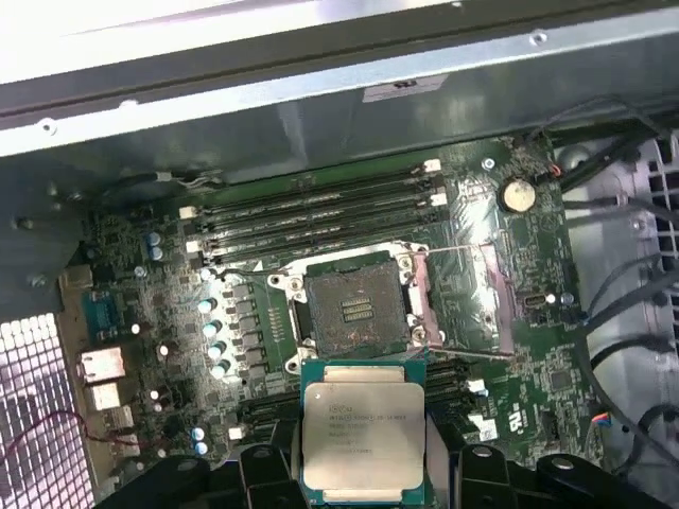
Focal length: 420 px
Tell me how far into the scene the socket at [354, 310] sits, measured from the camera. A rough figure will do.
~27 centimetres.
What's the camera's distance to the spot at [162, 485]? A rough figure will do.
~9 centimetres.
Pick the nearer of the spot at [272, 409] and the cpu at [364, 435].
The cpu at [364, 435].
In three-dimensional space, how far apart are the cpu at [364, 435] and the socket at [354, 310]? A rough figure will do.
~13 centimetres.
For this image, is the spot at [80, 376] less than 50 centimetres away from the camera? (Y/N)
Y.
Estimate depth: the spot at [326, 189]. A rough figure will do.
~26 centimetres.
